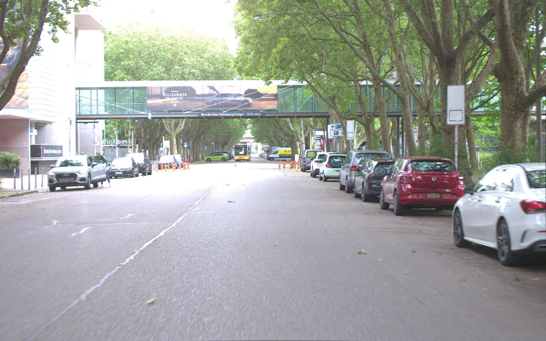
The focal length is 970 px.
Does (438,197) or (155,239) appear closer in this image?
(155,239)

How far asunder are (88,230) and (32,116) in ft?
171

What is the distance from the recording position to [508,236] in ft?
45.1

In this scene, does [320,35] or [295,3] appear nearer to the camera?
[295,3]

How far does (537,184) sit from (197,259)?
16.1 ft

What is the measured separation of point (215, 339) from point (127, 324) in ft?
3.45

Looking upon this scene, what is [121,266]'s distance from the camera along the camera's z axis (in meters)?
13.2

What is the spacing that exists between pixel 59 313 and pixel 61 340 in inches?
54.8

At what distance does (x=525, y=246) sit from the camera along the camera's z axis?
512 inches

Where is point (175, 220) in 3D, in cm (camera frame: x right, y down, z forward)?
(-219, 120, 2217)

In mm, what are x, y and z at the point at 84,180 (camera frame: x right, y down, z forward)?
(-8379, 617, 43651)

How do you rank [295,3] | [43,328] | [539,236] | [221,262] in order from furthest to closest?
[295,3] > [221,262] > [539,236] > [43,328]

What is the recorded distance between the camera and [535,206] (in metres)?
12.9

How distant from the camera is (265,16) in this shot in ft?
175

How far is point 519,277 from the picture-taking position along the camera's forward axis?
12466 mm

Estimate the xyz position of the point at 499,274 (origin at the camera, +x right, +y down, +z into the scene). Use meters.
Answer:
(3.00, 1.41, 12.81)

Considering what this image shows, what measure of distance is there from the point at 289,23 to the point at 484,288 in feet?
153

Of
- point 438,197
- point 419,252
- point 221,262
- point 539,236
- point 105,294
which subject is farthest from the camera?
point 438,197

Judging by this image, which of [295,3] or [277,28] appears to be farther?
[277,28]

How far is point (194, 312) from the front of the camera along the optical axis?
30.9ft

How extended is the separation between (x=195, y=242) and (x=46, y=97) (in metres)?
61.4

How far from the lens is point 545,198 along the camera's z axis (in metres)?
13.0

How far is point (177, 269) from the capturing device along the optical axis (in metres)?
12.9
